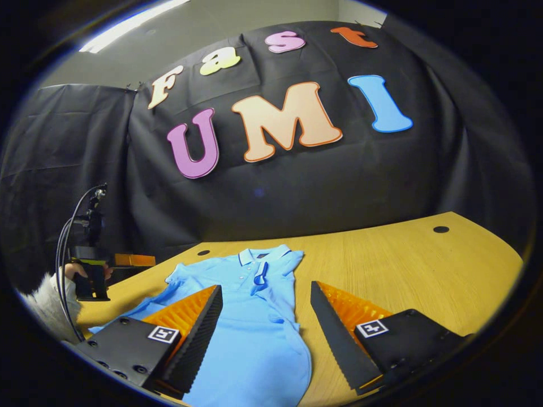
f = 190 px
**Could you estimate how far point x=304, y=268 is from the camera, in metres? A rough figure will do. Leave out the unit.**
0.41

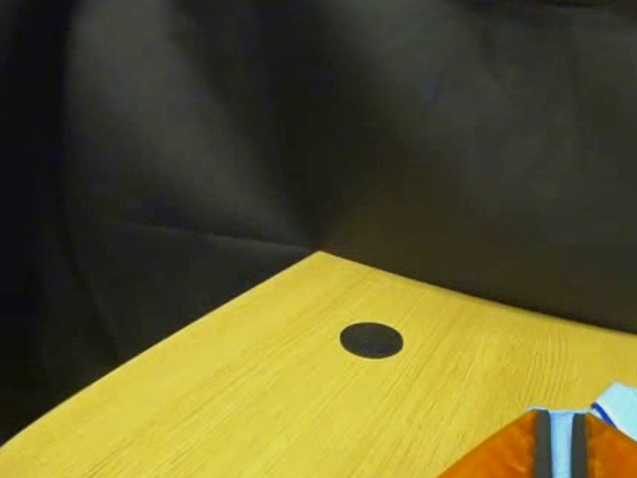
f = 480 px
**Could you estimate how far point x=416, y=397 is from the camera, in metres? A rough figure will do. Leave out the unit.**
0.32

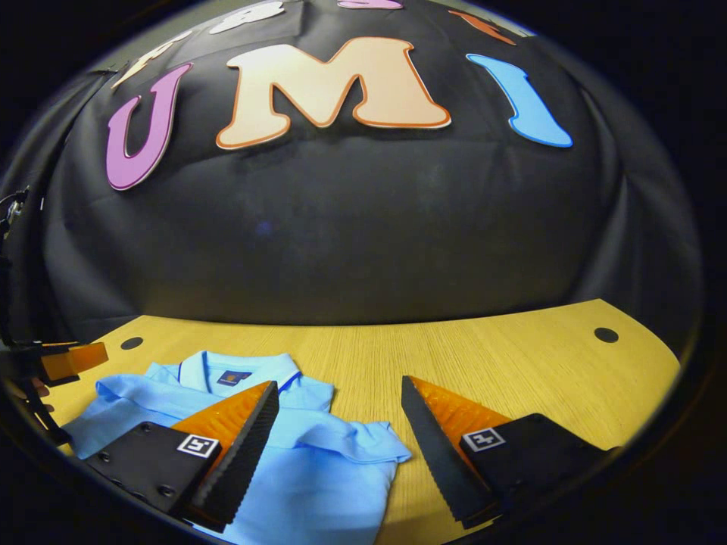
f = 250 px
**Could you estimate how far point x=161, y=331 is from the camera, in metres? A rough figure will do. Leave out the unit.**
0.34

